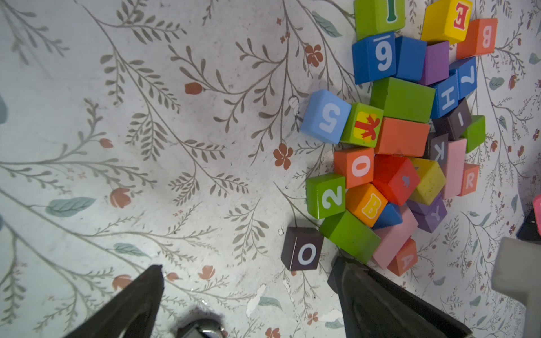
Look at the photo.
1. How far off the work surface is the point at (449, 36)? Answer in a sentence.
It's 19 mm up.
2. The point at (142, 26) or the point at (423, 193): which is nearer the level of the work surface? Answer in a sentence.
The point at (142, 26) is lower.
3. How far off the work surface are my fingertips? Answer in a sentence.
The tips are 55 mm up.
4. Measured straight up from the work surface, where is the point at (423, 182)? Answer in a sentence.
Its height is 29 mm.
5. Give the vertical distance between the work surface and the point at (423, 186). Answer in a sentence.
Its height is 29 mm.
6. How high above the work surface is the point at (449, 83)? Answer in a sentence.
Its height is 16 mm.
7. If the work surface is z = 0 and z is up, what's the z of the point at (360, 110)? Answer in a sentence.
Its height is 19 mm.
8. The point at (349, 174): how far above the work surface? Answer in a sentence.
Its height is 15 mm.
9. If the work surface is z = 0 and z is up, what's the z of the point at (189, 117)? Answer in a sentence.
It's 0 mm up.
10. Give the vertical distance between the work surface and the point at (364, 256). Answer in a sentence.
Its height is 15 mm.
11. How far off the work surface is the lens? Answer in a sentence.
The camera is at 135 mm.
